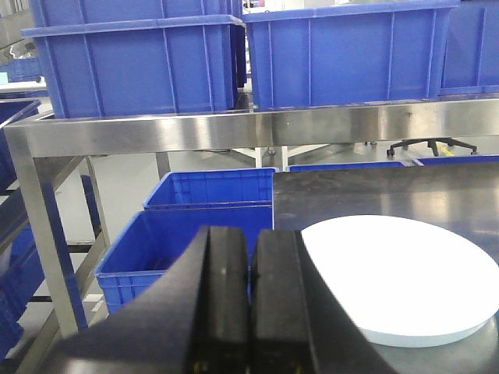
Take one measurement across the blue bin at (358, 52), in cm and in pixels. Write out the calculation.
Physical size: about 32.2 cm
Endpoints: (251, 60), (444, 47)
Apparent size = sqrt((444 - 251)^2 + (60 - 47)^2) = 193 px
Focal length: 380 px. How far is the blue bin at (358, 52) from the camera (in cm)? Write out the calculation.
Distance = focal length * physical size / apparent size = 380 * 32.2 / 193 = 63.4 cm
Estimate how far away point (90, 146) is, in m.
0.66
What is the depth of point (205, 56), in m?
0.65
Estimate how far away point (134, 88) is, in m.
0.67
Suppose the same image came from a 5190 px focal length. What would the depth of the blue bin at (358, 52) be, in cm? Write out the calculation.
Distance = focal length * physical size / apparent size = 5190 * 32.2 / 193 = 865.9 cm
